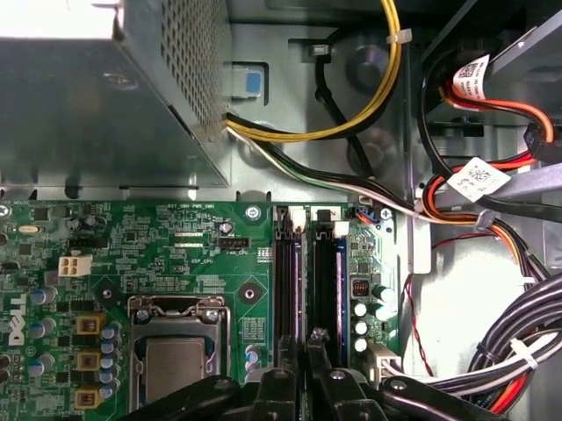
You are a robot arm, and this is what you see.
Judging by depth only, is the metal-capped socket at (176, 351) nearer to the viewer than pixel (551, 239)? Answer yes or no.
no
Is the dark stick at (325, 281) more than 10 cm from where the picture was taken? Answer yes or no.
yes
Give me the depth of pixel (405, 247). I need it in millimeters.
200 mm or so.
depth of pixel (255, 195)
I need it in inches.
7.8 in or so.
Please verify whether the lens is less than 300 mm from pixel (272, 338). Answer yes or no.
yes
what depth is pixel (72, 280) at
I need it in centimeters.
It's about 18.3 cm away.
